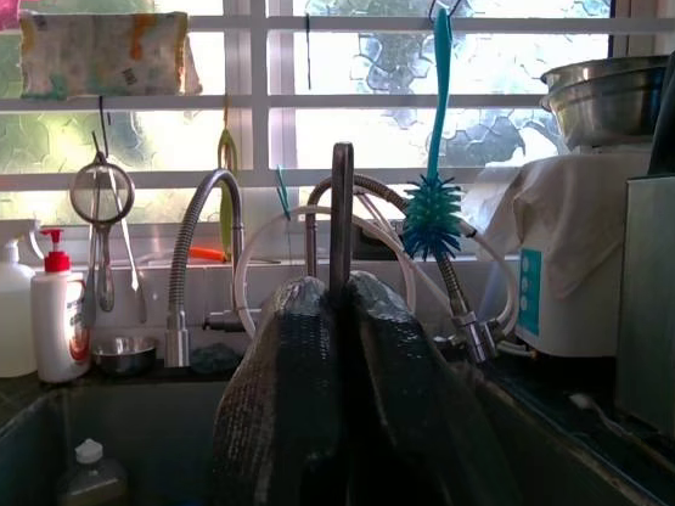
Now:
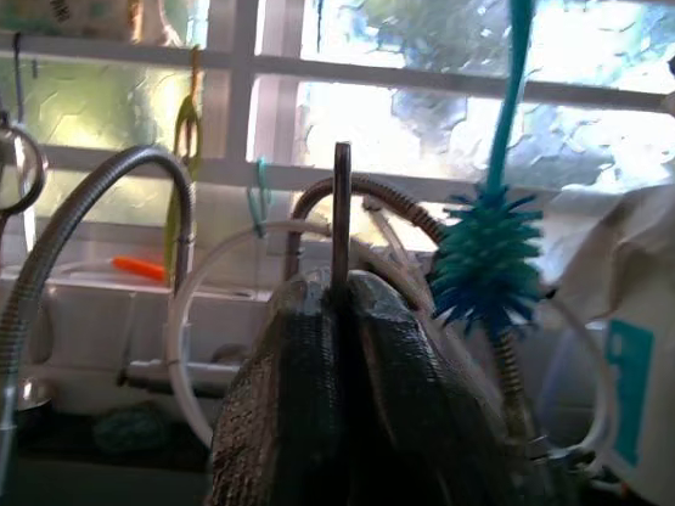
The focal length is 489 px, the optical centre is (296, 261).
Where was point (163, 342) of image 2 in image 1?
[231, 297]
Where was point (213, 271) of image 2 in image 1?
[255, 248]
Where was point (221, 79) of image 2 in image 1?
[247, 114]
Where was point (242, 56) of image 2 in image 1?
[259, 97]
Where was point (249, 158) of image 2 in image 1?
[270, 167]
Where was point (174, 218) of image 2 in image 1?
[229, 213]
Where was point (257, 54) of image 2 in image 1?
[269, 94]
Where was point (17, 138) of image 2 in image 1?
[111, 169]
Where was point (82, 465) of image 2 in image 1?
[187, 383]
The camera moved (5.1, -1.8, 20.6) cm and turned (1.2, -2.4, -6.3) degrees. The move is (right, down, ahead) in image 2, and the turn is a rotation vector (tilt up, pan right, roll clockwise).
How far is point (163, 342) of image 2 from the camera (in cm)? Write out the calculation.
Same point in image 1: (231, 297)
Lens distortion: small
Without the rotation = (231, 297) rotated by (-1.2, 2.4, 6.3) degrees = (248, 301)
Parallax in x = 248 - 163 = 85 px
Pixels from centre = 248 - 296 = -48 px
Depth = (focal length · move right - pixels from centre · move ahead) / parallax = (489 · 5.1 - (-48) · 20.6) / 85 = (2493.9 - (-988.8)) / 85 = 3482.7 / 85 = 41.0 cm
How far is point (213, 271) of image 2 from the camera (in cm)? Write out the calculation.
Same point in image 1: (255, 248)
Lens distortion: small
Without the rotation = (255, 248) rotated by (-1.2, 2.4, 6.3) degrees = (277, 255)
Parallax in x = 277 - 213 = 64 px
Pixels from centre = 277 - 296 = -19 px
Depth = (focal length · move right - pixels from centre · move ahead) / parallax = (489 · 5.1 - (-19) · 20.6) / 64 = (2493.9 - (-391.4)) / 64 = 2885.3 / 64 = 45.1 cm
